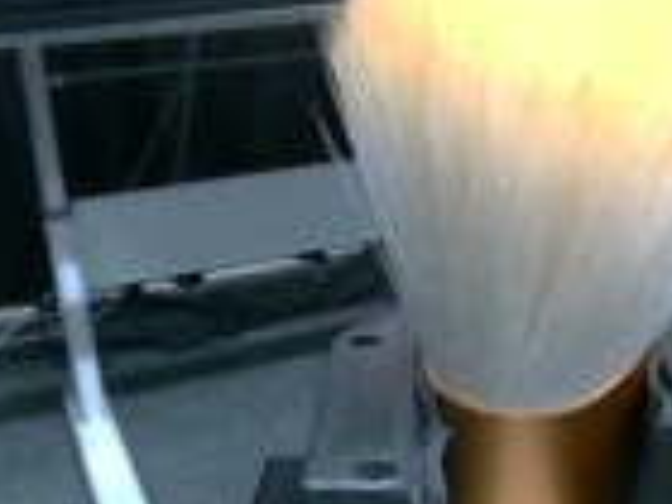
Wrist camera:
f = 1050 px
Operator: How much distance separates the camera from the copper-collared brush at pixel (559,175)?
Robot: Approx. 7.6 cm.
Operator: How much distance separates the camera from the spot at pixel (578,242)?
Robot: Approx. 7.8 cm.
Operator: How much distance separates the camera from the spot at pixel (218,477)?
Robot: Approx. 161.9 cm.
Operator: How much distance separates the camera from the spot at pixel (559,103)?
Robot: Approx. 7.5 cm.
